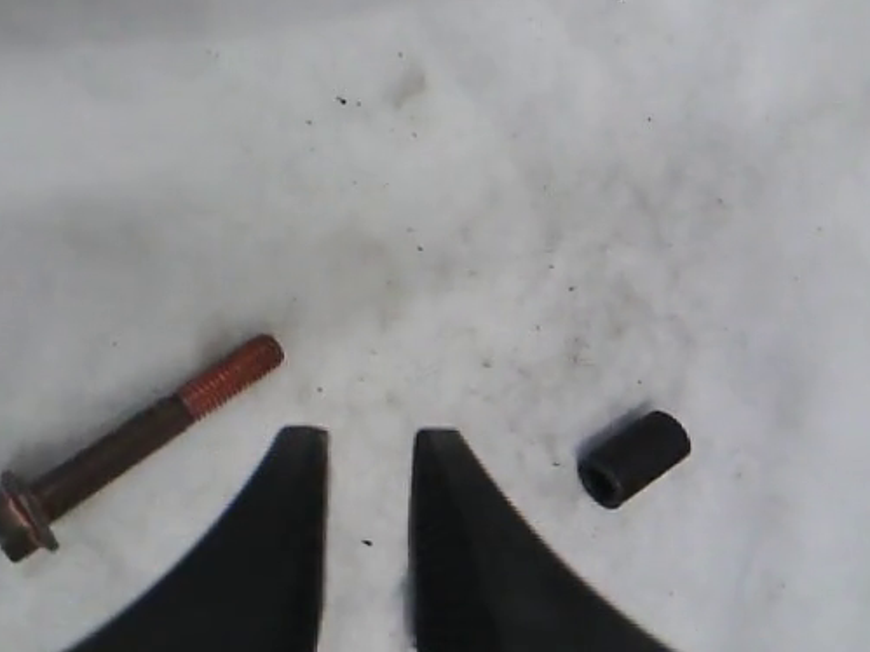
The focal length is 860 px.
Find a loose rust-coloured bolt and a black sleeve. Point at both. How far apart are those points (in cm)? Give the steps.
Loose rust-coloured bolt: at (135, 445), depth: about 18.7 cm
Black sleeve: at (633, 455), depth: about 26.8 cm
Gap in the image plane: about 13.5 cm
Depth gap = 26.8 - 18.7 = 8.1 cm
Straight-line distance = sqrt(gap in the image plane^2 + depth gap^2) = sqrt(13.5^2 + 8.1^2) = 15.7 cm
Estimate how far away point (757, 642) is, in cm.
32.7
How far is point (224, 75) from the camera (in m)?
0.206
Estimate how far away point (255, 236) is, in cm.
21.3
